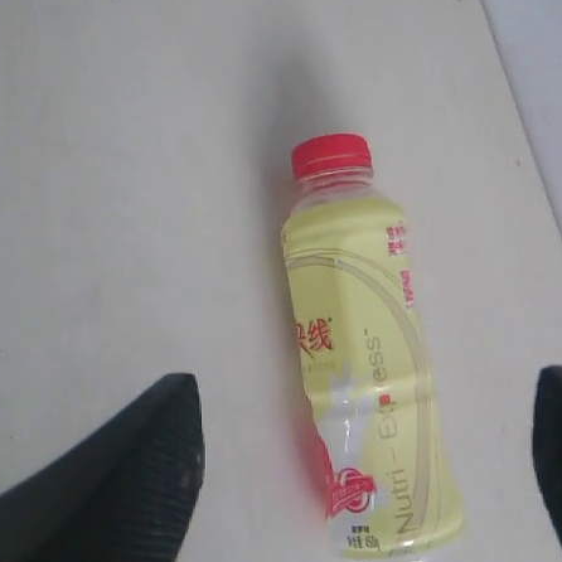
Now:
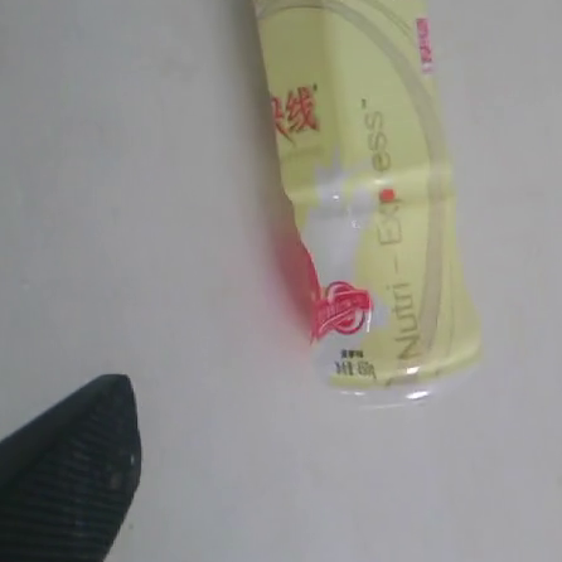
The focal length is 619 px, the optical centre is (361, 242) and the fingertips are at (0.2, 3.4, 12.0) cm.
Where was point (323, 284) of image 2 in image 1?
[336, 469]
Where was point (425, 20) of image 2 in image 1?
[407, 272]
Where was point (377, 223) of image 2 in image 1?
[378, 421]
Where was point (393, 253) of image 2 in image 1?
[391, 445]
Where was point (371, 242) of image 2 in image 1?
[373, 436]
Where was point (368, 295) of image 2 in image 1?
[372, 480]
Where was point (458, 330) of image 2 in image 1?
[444, 509]
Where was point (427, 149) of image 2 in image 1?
[413, 363]
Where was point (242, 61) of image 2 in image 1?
[272, 292]
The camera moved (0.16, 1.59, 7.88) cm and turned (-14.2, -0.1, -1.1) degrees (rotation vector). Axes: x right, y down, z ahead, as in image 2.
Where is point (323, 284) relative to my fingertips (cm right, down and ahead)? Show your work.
Match in image 1: (336, 469)
Lens distortion: small
Corrected for the turn = (336, 469) rotated by (14.2, 0.1, 1.1) degrees = (336, 306)
Disparity in y = 306 - 284 = 22 px
Pixels from centre = 306 - 242 = 64 px
Depth = (focal length · move down - pixels from centre · move ahead) / disparity = (619 · 1.59 - 64 · 7.88) / 22 = (984.21 - 504.32) / 22 = 479.89 / 22 = 21.8 cm
Right of the camera = (x - centre x) · depth / focal length = (323 - 361) · 21.8 / 619 = -1.3 cm
Down from the camera = (y - centre y) · depth / focal length = (284 - 242) · 21.8 / 619 = 1.5 cm
Offset = (right, down, depth) - fingertips = (-1.3, 1.5, 21.8) - (0.2, 3.4, 12.0) = (-1.5, -1.9, 9.8) cm
Between the fingers? no
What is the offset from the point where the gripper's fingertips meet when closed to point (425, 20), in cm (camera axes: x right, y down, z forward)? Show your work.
Match in image 1: (407, 272)
Lens distortion: small
Corrected for the turn = (407, 272) rotated by (14.2, 0.1, 1.1) degrees = (410, 118)
Disparity in y = 118 - 20 = 98 px
Pixels from centre = 118 - 242 = -124 px
Depth = (focal length · move down - pixels from centre · move ahead) / disparity = (619 · 1.59 - (-124) · 7.88) / 98 = (984.21 - (-977.12)) / 98 = 1961.33 / 98 = 20.0 cm
Right of the camera = (x - centre x) · depth / focal length = (425 - 361) · 20.0 / 619 = 2.1 cm
Down from the camera = (y - centre y) · depth / focal length = (20 - 242) · 20.0 / 619 = -7.2 cm
Offset = (right, down, depth) - fingertips = (2.1, -7.2, 20.0) - (0.2, 3.4, 12.0) = (1.9, -10.6, 8.0) cm
Between the fingers? no
